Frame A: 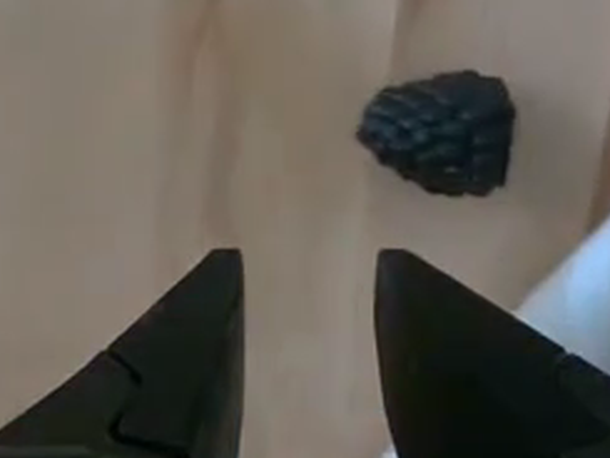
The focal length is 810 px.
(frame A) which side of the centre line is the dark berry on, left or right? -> Right
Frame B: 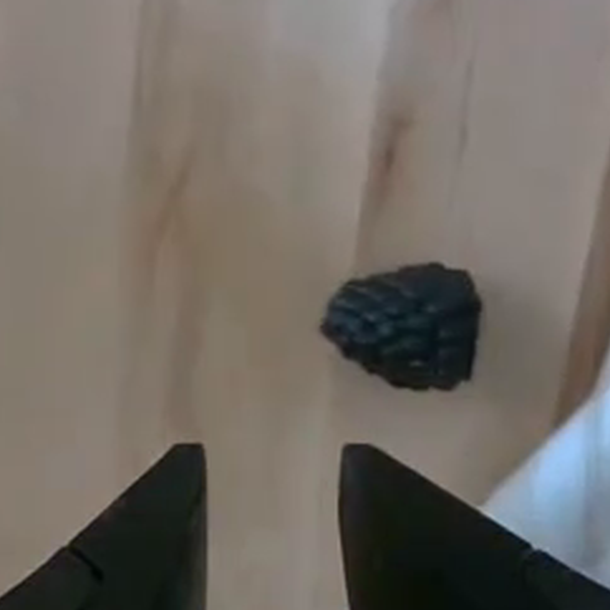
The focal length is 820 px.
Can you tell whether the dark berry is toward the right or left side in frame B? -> Right
